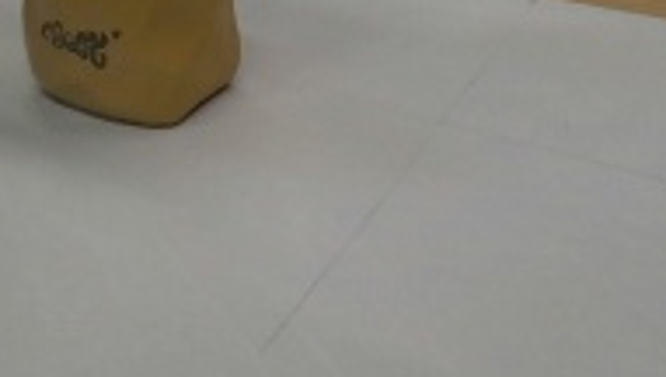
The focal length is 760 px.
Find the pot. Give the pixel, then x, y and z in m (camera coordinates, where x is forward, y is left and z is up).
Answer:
(130, 1), at (0.255, 0.069, 0.064)

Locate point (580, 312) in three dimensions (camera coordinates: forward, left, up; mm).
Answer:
(212, -67, -34)

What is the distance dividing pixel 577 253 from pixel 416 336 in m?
0.063

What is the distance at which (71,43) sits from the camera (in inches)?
10.57

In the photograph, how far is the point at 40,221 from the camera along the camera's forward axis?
0.235 meters

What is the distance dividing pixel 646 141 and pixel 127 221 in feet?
0.622

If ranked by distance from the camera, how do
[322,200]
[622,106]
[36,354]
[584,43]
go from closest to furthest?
[36,354] → [322,200] → [622,106] → [584,43]

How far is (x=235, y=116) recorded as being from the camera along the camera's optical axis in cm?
29.3

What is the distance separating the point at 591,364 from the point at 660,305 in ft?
0.111

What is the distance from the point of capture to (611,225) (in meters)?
0.246

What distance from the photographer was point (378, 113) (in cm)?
29.9

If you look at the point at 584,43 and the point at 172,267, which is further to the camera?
the point at 584,43

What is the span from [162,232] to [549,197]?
12.7 cm

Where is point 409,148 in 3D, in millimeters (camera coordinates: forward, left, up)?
(279, -27, 15)

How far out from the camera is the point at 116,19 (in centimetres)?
25.8

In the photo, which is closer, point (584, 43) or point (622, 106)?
point (622, 106)

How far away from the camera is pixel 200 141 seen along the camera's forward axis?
277mm

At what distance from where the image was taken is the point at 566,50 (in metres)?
0.352
